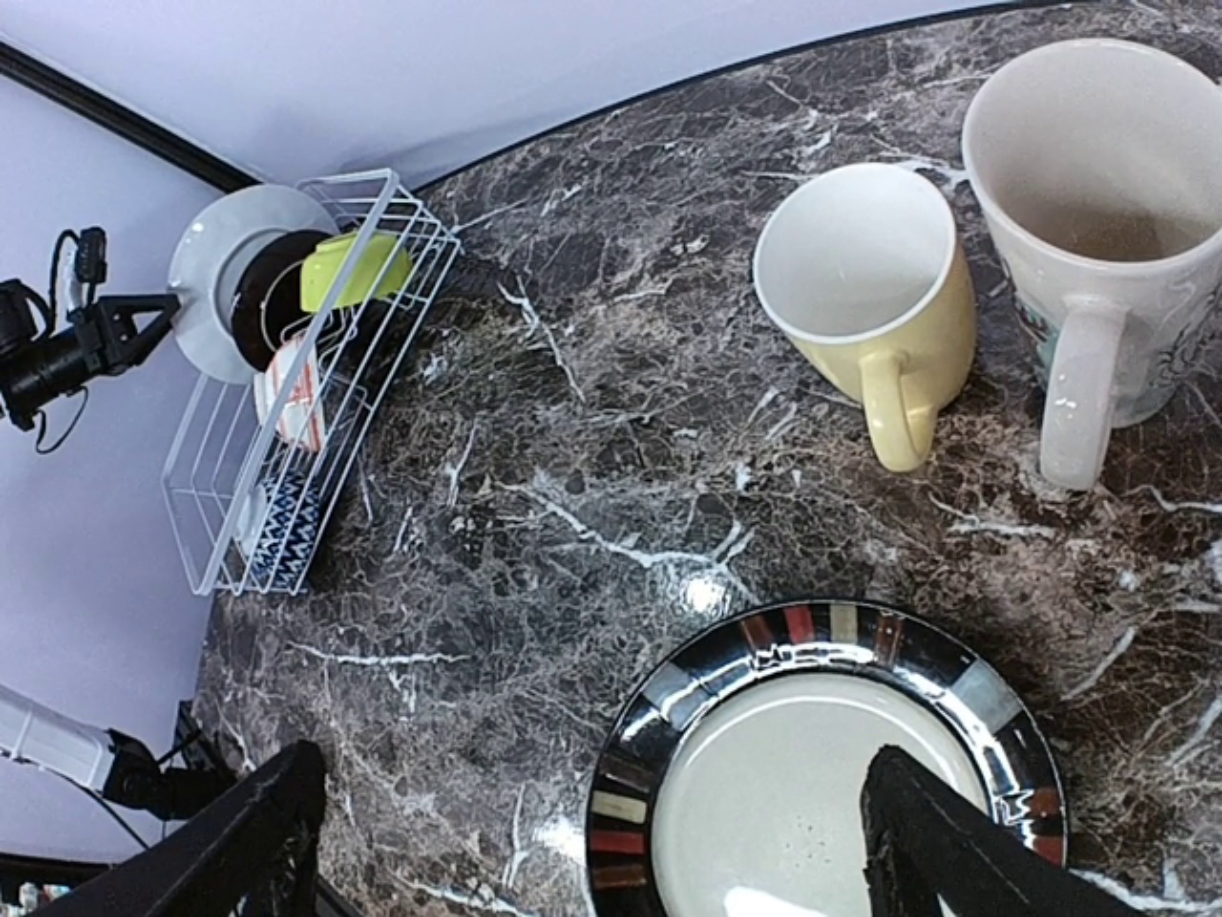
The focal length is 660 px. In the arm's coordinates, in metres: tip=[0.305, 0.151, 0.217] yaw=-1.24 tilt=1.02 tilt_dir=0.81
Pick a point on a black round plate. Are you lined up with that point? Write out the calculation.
Black round plate: pixel (825, 765)
Going straight down, the gripper lands at: (885, 736)
Gap right in the picture ≈ -0.028 m
Gap up in the picture ≈ -0.010 m
Picture right, in the arm's axes = (cos(yaw), sin(yaw)) = (cos(-1.24), sin(-1.24)) = (0.325, -0.946)
Picture up, in the arm's axes = (-sin(yaw), cos(yaw)) = (0.946, 0.325)
Move = gap right × picture right + gap up × picture up = -0.028 × (0.325, -0.946) + (-0.010) × (0.946, 0.325) = (-0.019, 0.023) m
Goal = tip + move = (0.305, 0.151) + (-0.019, 0.023) = (0.286, 0.174) m
Length of the move = √((-0.019)² + 0.023²) = 0.030 m
Lined up (within 0.02 m)? 0.030 ≥ 0.02, so no
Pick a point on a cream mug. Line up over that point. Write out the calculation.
Cream mug: pixel (1098, 191)
Going straight down, the gripper lands at: (885, 736)
Gap right in the picture ≈ 0.140 m
Gap up in the picture ≈ 0.173 m
Picture right, in the arm's axes = (cos(yaw), sin(yaw)) = (cos(-1.24), sin(-1.24)) = (0.325, -0.946)
Picture up, in the arm's axes = (-sin(yaw), cos(yaw)) = (0.946, 0.325)
Move = gap right × picture right + gap up × picture up = 0.140 × (0.325, -0.946) + 0.173 × (0.946, 0.325) = (0.209, -0.076) m
Goal = tip + move = (0.305, 0.151) + (0.209, -0.076) = (0.514, 0.075) m
Length of the move = √(0.209² + (-0.076)²) = 0.222 m
Lined up to begin with (within 0.02 m)? 0.222 ≥ 0.02, so no
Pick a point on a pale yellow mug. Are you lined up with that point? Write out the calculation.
Pale yellow mug: pixel (854, 277)
Going straight down, the gripper lands at: (885, 736)
Gap right in the picture ≈ 0.029 m (as if seen from straight overhead; perspective puts the point's pixel left of the landing spot)
Gap up in the picture ≈ 0.181 m
Picture right, in the arm's axes = (cos(yaw), sin(yaw)) = (cos(-1.24), sin(-1.24)) = (0.325, -0.946)
Picture up, in the arm's axes = (-sin(yaw), cos(yaw)) = (0.946, 0.325)
Move = gap right × picture right + gap up × picture up = 0.029 × (0.325, -0.946) + 0.181 × (0.946, 0.325) = (0.181, 0.031) m
Goal = tip + move = (0.305, 0.151) + (0.181, 0.031) = (0.486, 0.182) m
Length of the move = √(0.181² + 0.031²) = 0.184 m
Lined up (within 0.02 m)? 0.184 ≥ 0.02, so no
